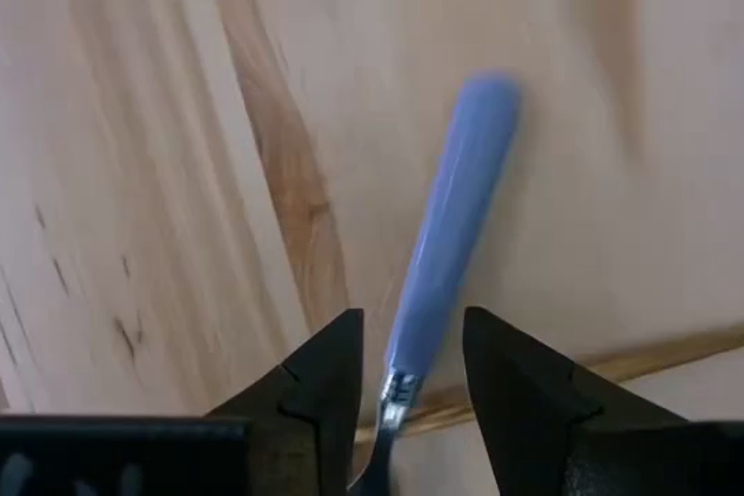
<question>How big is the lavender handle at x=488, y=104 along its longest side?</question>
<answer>My estimate is 8.4 cm.</answer>
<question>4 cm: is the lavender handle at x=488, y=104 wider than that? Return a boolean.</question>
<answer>false</answer>
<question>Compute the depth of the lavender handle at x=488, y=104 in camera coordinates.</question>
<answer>Maybe 11.9 cm.</answer>
